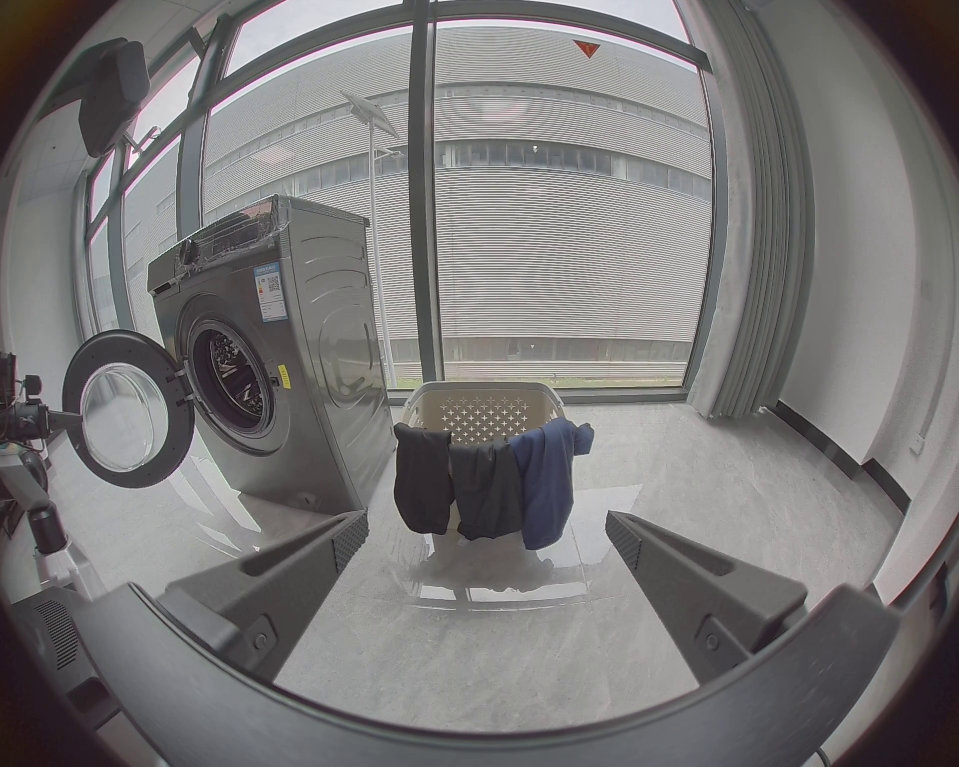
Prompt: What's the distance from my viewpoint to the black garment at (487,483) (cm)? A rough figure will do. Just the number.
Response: 51

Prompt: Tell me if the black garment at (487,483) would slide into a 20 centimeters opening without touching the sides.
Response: Yes

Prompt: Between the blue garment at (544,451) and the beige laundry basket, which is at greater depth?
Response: beige laundry basket

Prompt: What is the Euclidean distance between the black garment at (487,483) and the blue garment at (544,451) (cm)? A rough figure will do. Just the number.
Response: 13

